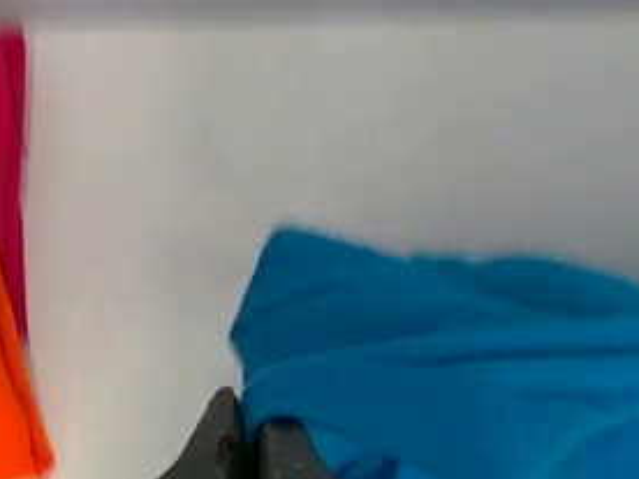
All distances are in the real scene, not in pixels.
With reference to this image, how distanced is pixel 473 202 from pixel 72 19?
0.904 ft

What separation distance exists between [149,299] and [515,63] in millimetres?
263

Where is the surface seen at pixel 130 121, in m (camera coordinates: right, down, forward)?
(-0.116, -0.072, 0.553)

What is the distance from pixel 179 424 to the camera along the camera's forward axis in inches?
19.56

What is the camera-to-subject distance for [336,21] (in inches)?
22.62

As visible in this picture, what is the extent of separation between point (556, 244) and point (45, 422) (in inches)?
12.18

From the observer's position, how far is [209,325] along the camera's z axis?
0.514 meters

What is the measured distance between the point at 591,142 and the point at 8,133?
341 millimetres

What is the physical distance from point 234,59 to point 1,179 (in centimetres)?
16.1

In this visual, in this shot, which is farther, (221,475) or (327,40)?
(327,40)

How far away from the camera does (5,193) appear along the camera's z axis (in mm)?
509

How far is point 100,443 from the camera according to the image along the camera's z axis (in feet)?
1.619

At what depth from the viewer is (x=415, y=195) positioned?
1.769 ft

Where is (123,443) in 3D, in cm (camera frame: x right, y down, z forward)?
(-11.0, 11.4, 49.3)

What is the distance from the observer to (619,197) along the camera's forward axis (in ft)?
1.772

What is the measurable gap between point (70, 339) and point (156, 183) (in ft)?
0.346

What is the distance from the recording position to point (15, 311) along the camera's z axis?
0.502m

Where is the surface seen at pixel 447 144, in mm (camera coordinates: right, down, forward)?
(75, -55, 549)

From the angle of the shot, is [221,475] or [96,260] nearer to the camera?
[221,475]

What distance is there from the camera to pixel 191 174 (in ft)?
1.781
